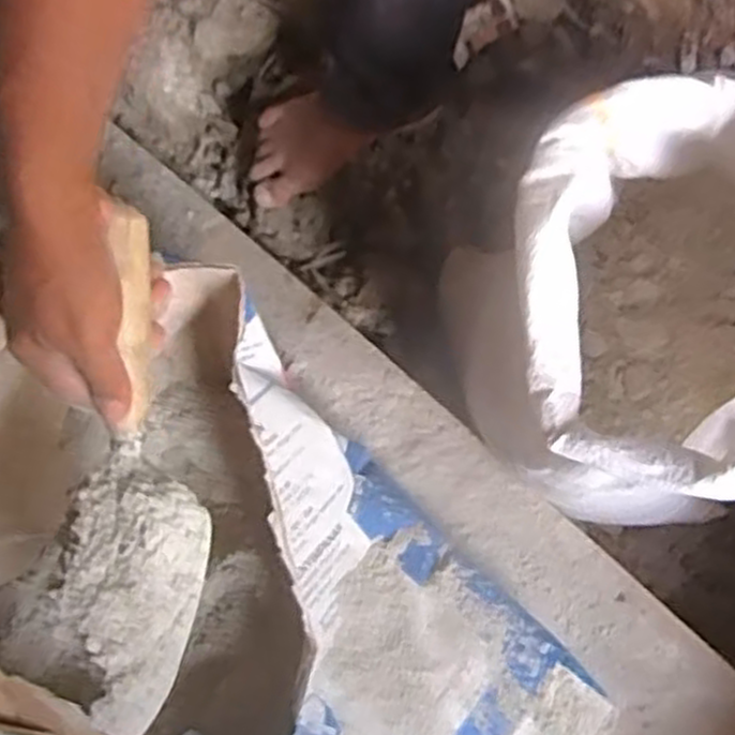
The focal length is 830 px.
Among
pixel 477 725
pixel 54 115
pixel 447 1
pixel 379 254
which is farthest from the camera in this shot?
pixel 379 254

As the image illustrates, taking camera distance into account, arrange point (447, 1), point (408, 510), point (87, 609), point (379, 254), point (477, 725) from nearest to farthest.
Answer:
point (87, 609) → point (477, 725) → point (408, 510) → point (447, 1) → point (379, 254)

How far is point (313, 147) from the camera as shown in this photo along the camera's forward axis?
2.860ft

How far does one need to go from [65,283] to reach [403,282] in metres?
0.486

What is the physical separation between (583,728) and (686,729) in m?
0.155

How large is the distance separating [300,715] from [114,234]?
33.2 centimetres

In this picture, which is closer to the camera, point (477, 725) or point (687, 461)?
point (687, 461)

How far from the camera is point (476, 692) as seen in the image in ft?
1.933

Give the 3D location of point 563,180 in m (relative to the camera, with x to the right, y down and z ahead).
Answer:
(0.124, -0.118, 0.529)

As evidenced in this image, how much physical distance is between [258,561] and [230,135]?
52.5 cm

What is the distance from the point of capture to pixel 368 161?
0.913 meters

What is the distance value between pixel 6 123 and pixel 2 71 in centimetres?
2.3

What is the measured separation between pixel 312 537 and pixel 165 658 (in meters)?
0.126

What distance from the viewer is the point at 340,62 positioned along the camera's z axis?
0.800 metres

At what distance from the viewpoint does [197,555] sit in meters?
0.507

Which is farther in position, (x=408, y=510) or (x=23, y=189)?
(x=408, y=510)

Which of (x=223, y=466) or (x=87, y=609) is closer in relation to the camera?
(x=87, y=609)

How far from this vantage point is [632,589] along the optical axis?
731 millimetres

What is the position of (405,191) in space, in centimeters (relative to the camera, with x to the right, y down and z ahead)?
(4.2, -18.9, 90.7)

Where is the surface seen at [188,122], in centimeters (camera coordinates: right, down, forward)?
(-20.1, -27.4, 96.1)

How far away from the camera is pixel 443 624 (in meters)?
0.608

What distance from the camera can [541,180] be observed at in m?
0.538

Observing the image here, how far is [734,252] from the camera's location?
70.9 centimetres
